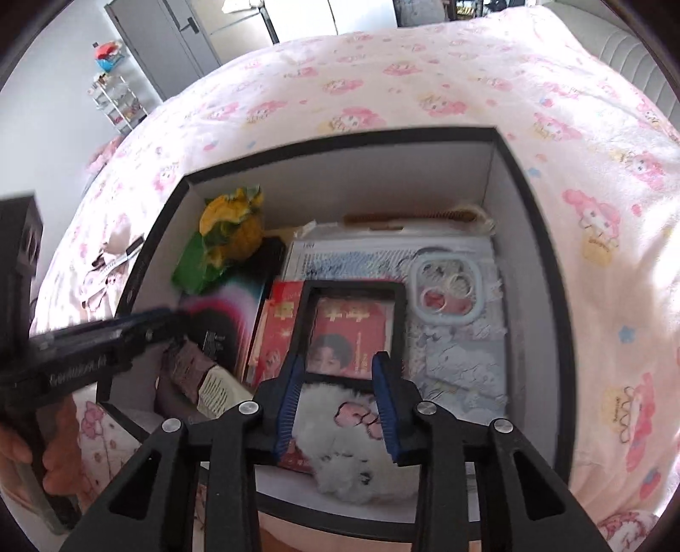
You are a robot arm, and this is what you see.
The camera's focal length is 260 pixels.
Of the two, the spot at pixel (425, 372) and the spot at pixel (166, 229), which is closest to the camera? spot at pixel (425, 372)
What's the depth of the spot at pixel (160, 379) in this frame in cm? 19.0
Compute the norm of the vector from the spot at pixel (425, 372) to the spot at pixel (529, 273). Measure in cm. 8.6
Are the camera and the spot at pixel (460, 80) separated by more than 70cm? No.
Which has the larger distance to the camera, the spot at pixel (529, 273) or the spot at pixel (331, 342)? spot at pixel (331, 342)
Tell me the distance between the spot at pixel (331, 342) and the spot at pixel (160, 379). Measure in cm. 16.5
